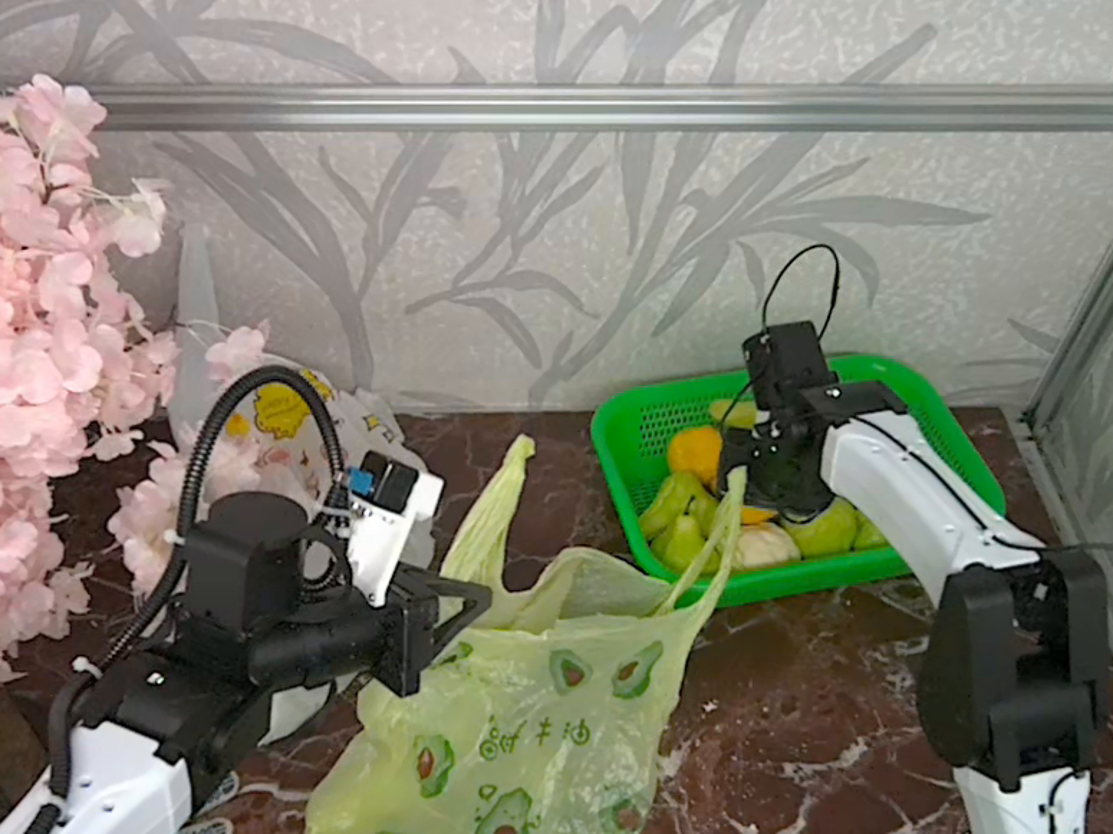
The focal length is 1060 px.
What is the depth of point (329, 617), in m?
0.646
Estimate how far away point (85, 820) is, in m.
0.500
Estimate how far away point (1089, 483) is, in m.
1.202
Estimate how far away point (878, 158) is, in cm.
103.1
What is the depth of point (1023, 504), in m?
1.161
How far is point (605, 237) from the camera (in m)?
1.096
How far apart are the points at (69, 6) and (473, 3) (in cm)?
34.7
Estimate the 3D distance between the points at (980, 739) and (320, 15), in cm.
77.4
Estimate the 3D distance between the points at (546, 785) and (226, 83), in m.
0.680
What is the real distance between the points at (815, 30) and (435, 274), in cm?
43.5
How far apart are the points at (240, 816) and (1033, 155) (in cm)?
96.9
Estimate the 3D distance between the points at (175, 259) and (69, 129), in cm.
51.7
